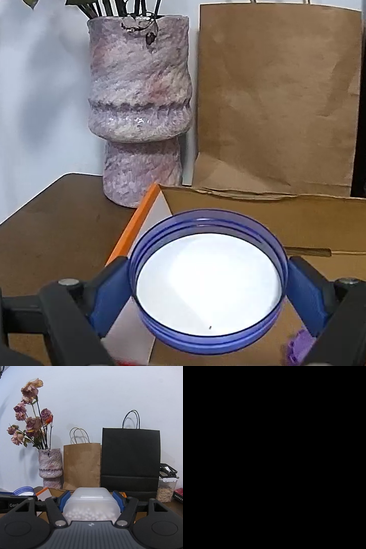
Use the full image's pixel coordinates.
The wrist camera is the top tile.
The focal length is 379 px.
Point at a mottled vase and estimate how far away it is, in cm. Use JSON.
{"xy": [139, 112], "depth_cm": 42.7}
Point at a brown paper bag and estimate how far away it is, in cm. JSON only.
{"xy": [276, 103], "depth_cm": 44.8}
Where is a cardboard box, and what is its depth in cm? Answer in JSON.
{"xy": [364, 223], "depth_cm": 38.5}
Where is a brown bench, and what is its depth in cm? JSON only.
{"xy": [19, 253], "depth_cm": 37.6}
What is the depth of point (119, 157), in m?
0.47
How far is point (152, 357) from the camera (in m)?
0.26
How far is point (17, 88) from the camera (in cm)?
58.7
